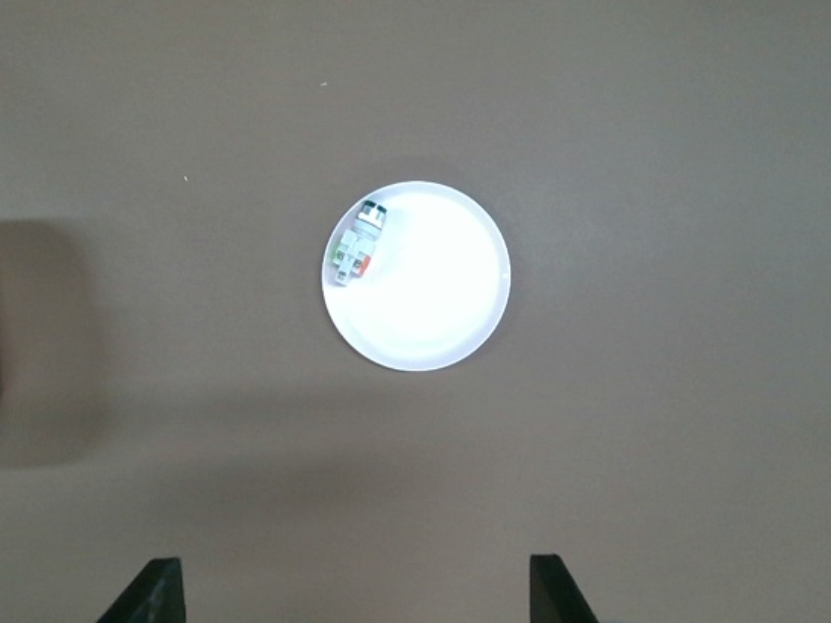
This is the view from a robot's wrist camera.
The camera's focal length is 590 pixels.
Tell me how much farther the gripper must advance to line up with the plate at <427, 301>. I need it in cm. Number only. 43.8
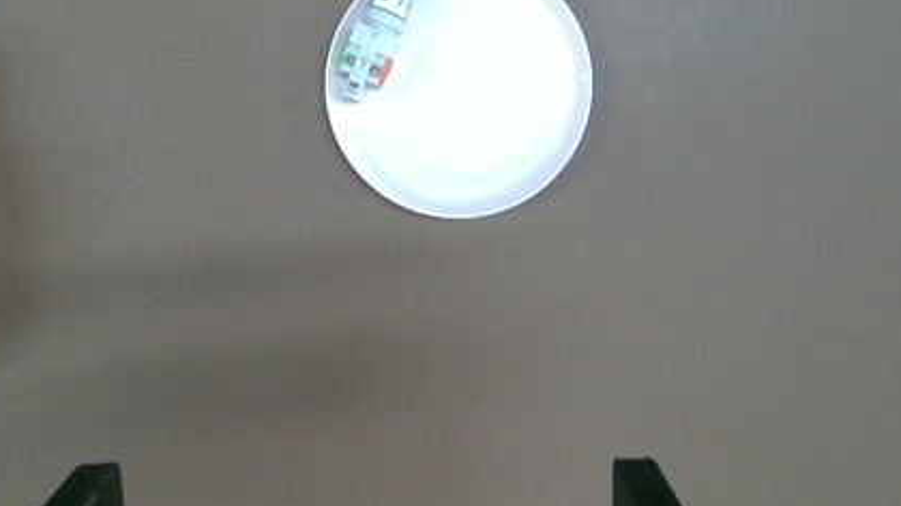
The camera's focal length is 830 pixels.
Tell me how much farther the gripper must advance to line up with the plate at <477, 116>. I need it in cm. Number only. 43.4
